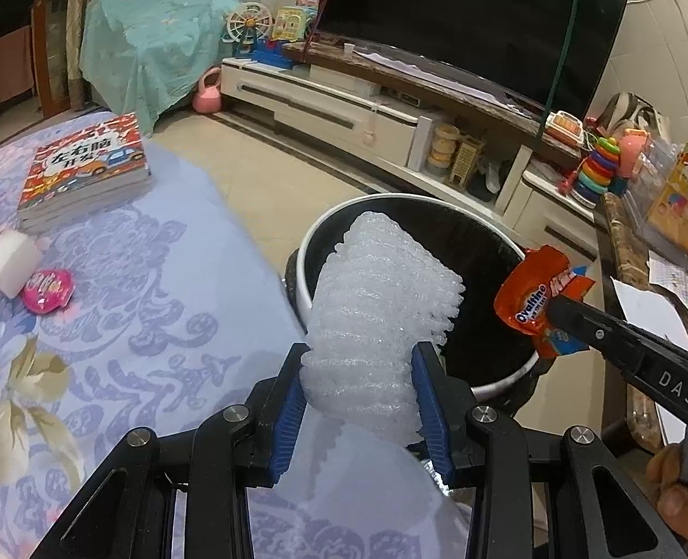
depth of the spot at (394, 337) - 101 mm
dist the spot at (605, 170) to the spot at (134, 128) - 1142 mm
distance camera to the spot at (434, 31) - 975 mm
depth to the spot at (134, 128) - 337 mm
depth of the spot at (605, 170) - 748 mm
